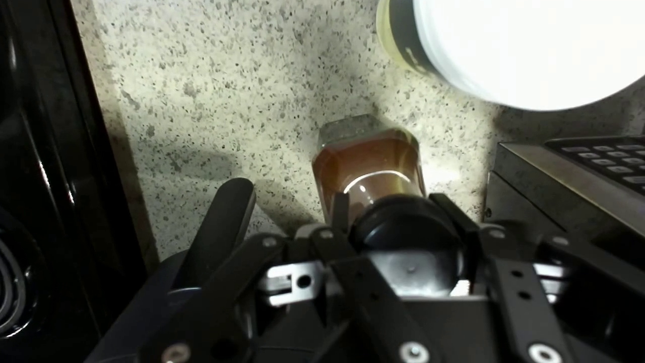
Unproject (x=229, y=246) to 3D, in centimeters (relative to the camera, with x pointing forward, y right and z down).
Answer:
(25.5, -6.6, 4.4)

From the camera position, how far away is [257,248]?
115 mm

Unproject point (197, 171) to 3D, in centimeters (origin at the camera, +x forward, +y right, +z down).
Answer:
(36.3, -12.5, -1.0)

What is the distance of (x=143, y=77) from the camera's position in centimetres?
33.4

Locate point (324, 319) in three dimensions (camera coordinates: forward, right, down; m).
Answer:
(0.117, 0.000, 0.043)

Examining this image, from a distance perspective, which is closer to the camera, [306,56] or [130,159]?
[306,56]

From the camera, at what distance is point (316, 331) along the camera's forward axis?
115mm

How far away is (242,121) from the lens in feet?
1.129

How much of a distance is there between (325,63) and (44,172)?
0.251 meters

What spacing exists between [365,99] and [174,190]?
0.209 metres

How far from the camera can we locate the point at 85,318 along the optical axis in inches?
14.12

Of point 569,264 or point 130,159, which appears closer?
point 569,264

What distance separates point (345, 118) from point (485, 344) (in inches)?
10.77

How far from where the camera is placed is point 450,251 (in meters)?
0.120

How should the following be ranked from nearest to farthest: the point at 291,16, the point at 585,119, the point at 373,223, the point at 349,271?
the point at 349,271 < the point at 373,223 < the point at 291,16 < the point at 585,119

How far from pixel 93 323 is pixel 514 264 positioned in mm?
396

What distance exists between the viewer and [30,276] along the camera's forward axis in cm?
34.2

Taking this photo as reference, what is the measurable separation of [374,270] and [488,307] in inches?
1.11

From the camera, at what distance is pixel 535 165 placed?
25.5 cm

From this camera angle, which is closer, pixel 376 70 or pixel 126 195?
pixel 376 70

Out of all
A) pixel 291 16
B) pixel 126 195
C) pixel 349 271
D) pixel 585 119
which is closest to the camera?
pixel 349 271

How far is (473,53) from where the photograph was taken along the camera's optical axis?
0.126 meters

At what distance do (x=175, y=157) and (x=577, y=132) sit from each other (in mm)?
376
